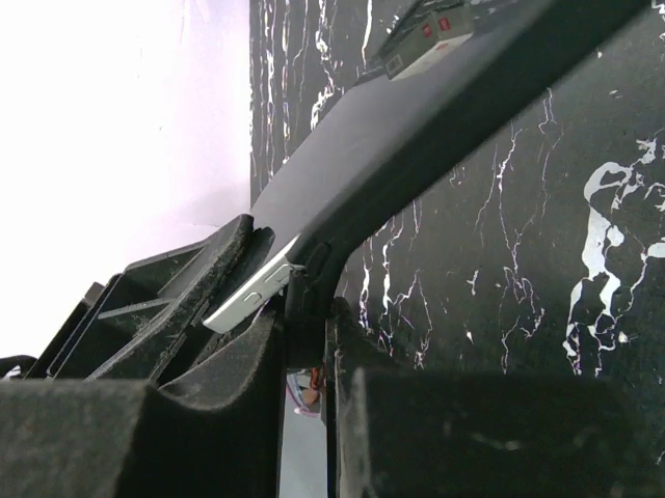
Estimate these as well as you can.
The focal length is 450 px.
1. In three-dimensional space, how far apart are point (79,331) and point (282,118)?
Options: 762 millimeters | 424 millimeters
424 millimeters
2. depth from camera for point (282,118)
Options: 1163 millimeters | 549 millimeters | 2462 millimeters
549 millimeters
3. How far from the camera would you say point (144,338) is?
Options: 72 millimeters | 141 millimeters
141 millimeters
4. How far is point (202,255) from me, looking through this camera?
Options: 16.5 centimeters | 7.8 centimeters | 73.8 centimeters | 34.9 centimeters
16.5 centimeters
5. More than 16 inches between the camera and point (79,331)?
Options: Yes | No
No
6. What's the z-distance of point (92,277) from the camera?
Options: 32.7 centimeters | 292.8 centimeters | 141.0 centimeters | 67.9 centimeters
67.9 centimeters
